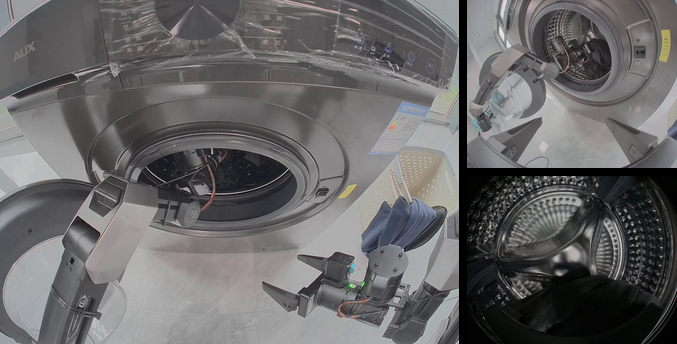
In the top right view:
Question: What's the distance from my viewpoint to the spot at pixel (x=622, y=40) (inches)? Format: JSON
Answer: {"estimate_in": 3.5}

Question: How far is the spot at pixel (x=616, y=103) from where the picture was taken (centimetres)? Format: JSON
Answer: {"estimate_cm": 20.4}

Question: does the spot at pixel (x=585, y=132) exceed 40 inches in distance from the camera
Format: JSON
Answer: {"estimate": false}

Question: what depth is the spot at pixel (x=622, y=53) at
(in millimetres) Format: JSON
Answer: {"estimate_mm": 102}

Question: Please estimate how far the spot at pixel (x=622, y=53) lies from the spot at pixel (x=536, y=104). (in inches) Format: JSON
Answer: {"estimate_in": 18.8}

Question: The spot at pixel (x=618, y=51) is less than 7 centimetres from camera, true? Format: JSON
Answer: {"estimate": false}

